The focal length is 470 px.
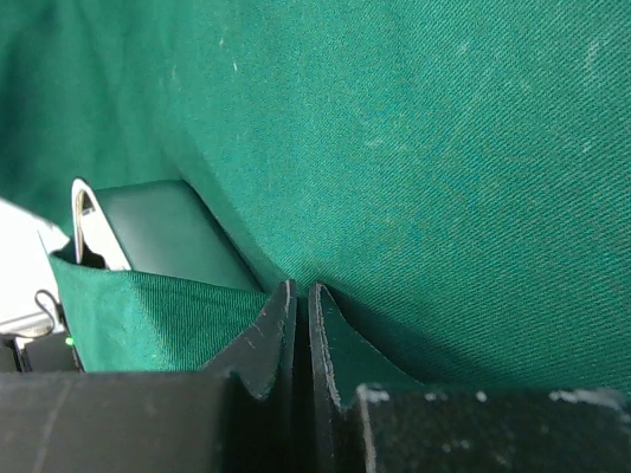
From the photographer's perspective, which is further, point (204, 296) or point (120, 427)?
point (204, 296)

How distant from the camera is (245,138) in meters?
0.161

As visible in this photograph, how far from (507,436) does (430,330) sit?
8.0 centimetres

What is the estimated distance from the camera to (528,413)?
0.106 ft

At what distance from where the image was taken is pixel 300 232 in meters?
0.145

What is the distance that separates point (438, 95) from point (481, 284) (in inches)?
1.56

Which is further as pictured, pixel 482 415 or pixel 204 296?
pixel 204 296

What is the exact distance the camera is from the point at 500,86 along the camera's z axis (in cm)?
8.3

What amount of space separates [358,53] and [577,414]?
95 mm

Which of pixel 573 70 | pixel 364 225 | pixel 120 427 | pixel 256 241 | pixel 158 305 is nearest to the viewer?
pixel 120 427

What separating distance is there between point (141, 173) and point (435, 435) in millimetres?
258

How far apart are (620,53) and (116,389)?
78mm

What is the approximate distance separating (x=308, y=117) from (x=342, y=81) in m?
0.018

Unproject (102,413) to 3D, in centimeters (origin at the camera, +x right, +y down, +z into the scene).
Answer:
(-1.5, 1.2, 3.2)

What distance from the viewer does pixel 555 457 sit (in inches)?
1.20

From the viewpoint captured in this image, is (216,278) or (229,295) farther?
(216,278)

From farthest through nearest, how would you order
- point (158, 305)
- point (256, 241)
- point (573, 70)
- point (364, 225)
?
point (256, 241) → point (158, 305) → point (364, 225) → point (573, 70)

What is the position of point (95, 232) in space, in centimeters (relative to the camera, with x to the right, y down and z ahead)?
(-9.4, -0.2, 19.6)

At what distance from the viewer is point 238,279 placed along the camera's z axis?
0.580 ft

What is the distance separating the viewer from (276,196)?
0.501 ft

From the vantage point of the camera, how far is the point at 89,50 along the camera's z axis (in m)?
0.273

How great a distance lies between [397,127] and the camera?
0.344 feet

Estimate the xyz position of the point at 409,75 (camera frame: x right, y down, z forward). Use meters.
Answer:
(0.020, -0.034, 0.099)
